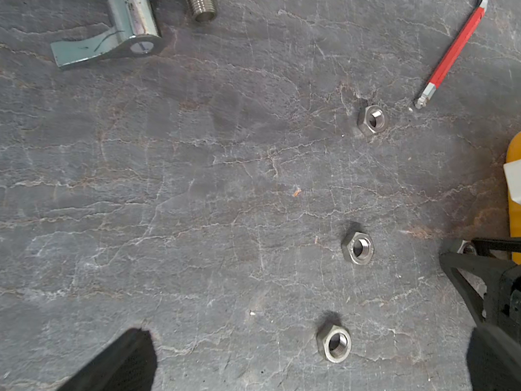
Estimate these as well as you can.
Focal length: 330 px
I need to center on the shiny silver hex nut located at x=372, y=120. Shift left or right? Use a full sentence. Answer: Horizontally, the shiny silver hex nut located at x=372, y=120 is offset from the gripper to the right.
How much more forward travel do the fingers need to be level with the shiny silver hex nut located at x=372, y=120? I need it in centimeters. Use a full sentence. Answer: Looking down the gripper's axis, the fingertips are behind the shiny silver hex nut located at x=372, y=120 by 22.6 cm.
